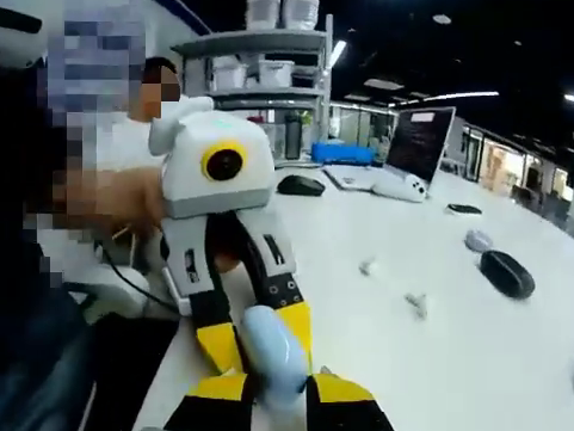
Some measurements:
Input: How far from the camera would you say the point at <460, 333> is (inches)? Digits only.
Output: 6.0
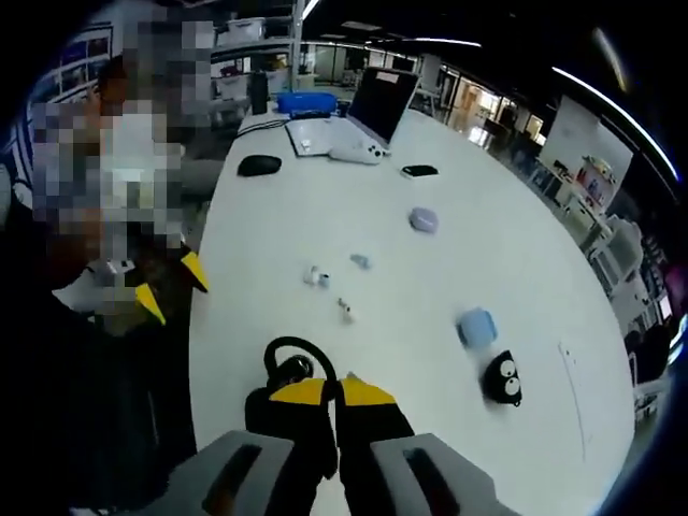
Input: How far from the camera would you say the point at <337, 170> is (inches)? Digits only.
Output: 18.9
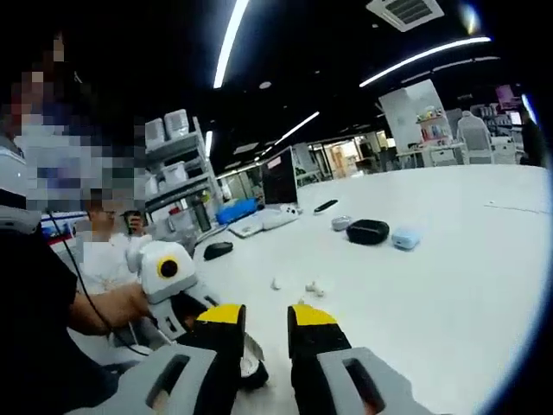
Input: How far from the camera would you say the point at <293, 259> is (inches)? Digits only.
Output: 13.7
